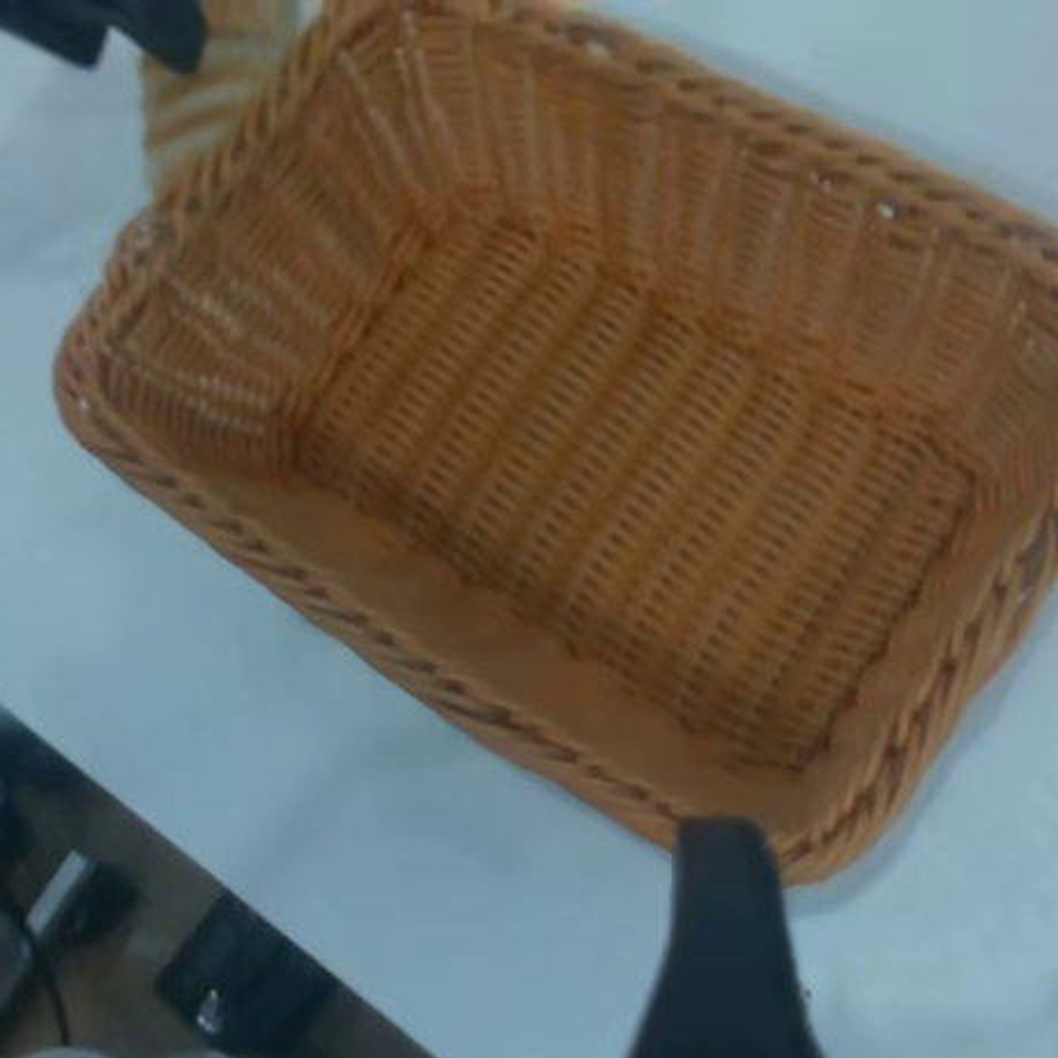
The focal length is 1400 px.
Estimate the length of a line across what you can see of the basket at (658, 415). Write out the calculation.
Actual span ≈ 28.2 cm
Edge pixels: (195, 163), (1022, 629)
Span in the image = √((1022 − 195)² + (629 − 163)²) = 949 px
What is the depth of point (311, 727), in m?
0.483
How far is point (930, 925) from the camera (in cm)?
42.2
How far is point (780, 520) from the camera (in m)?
0.455
